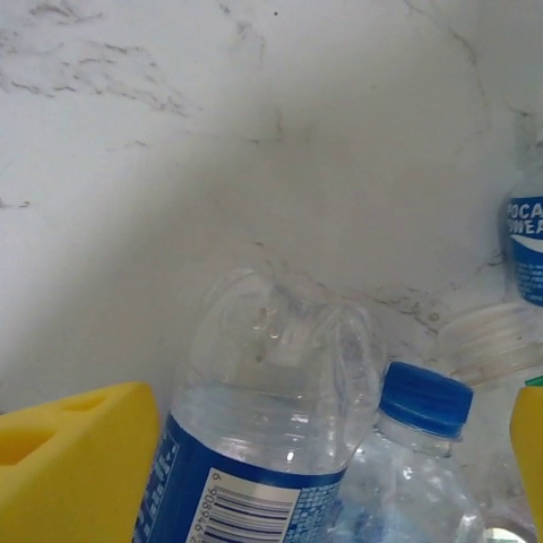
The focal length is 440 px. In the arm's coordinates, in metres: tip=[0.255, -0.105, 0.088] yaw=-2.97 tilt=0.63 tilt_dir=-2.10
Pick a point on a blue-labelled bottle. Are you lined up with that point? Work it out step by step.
Blue-labelled bottle: at (264, 430)
Where the gripper would land if lowered vertically: (250, 340)
Gap right in the picture ≈ -0.006 m, after correcting for the viewing angle (in raw pixels, the point is right of the landing spot)
Gap up in the picture ≈ -0.017 m
Picture right, in the arm's axes = (cos(yaw), sin(yaw)) = (cos(-2.97), sin(-2.97)) = (-0.985, -0.171)
Picture up, in the arm's axes = (-sin(yaw), cos(yaw)) = (0.171, -0.985)
Move = gap right · picture right + gap up · picture up = -0.006 · (-0.985, -0.171) + (-0.017) · (0.171, -0.985) = (0.003, 0.018) m
Target = tip + move = (0.255, -0.105) + (0.003, 0.018) = (0.258, -0.087) m
Distance to move = √(0.003² + 0.018²) = 0.018 m
Lined up (within 0.02 m)? 0.018 < 0.02, so yes
